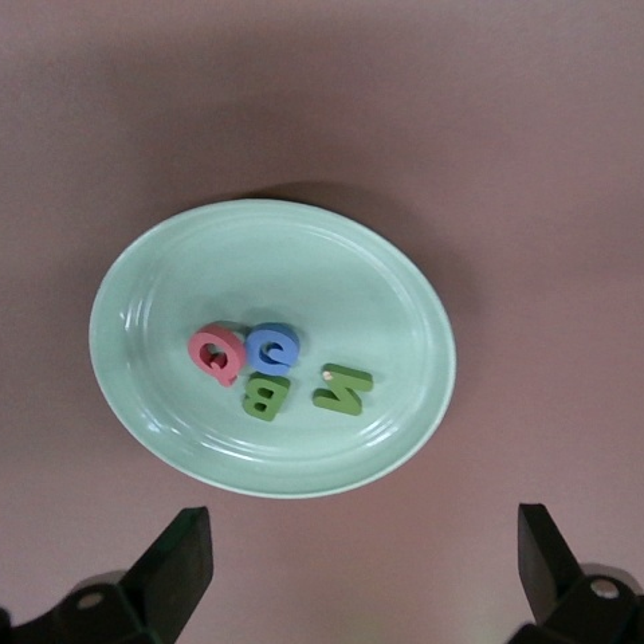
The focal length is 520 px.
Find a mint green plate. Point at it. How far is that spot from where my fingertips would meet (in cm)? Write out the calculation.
Where the fingertips would meet: pixel (364, 513), depth ~ 16.4 cm
Mint green plate: pixel (248, 262), depth ~ 27.5 cm
Forward = object depth - fingertip depth = 27.5 - 16.4 = 11.1 cm
Right of the fingertips ~ -6.8 cm
Down from the fingertips ~ -9.2 cm
Total distance = sqrt(forward**2 + right**2 + down**2) = sqrt(11.1**2 + (-6.8)**2 + (-9.2)**2) = 15.9 cm
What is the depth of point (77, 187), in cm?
25.9
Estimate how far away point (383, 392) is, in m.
0.319
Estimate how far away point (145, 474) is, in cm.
36.0
